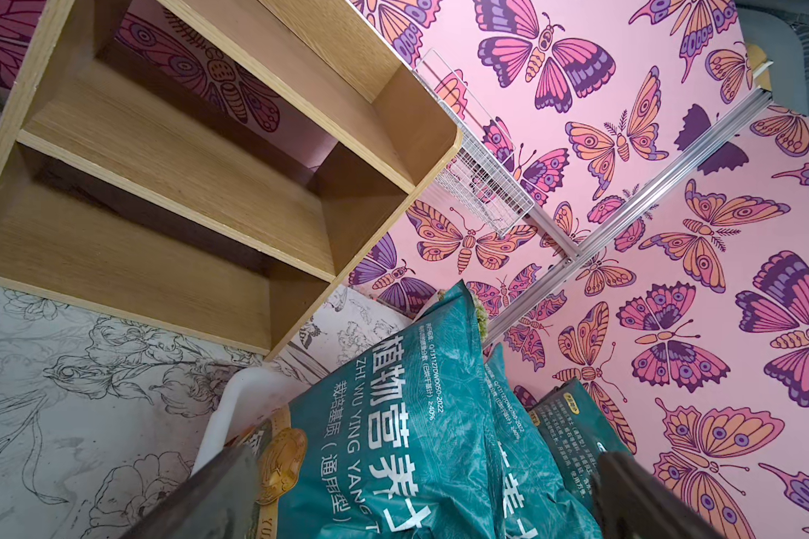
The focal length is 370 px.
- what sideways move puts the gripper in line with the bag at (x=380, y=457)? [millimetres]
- left 32mm
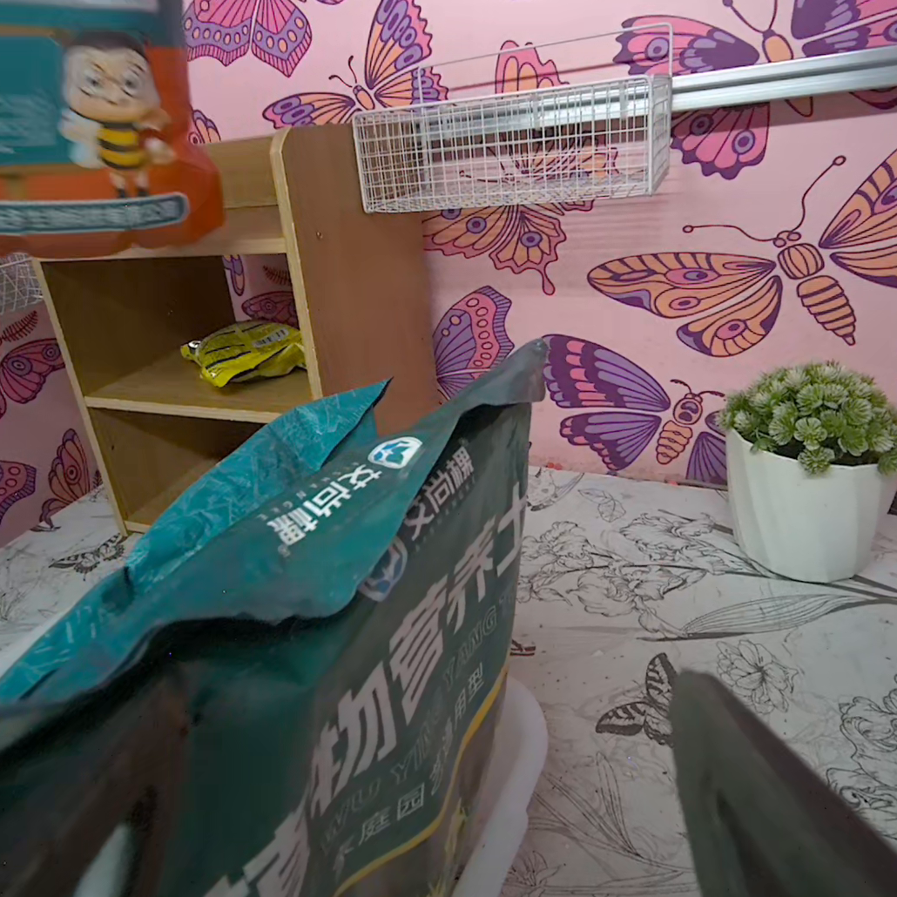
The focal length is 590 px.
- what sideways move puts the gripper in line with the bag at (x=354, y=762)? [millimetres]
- left 20mm
